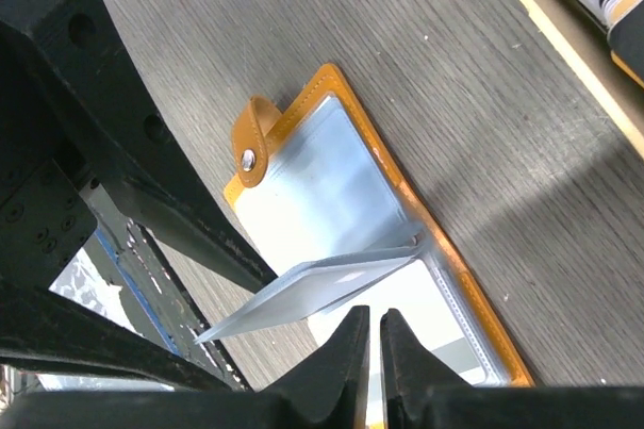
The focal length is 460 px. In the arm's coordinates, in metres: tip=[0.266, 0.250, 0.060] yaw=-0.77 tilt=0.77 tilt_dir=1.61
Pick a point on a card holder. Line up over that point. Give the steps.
Card holder: at (319, 196)
Going straight down, the gripper lands at: (433, 276)
Error right in the image ≈ -0.059 m
Error up in the image ≈ 0.024 m
Image right, in the arm's axes = (cos(yaw), sin(yaw)) = (cos(-0.77), sin(-0.77)) = (0.718, -0.696)
Image up, in the arm's axes = (-sin(yaw), cos(yaw)) = (0.696, 0.718)
Move = error right × image right + error up × image up = -0.059 × (0.718, -0.696) + 0.024 × (0.696, 0.718) = (-0.026, 0.058) m
Target = tip + move = (0.266, 0.250) + (-0.026, 0.058) = (0.240, 0.308) m
Distance to move = √((-0.026)² + 0.058²) = 0.064 m
Lined up before moving (within 0.02 m)? 0.064 ≥ 0.02, so no
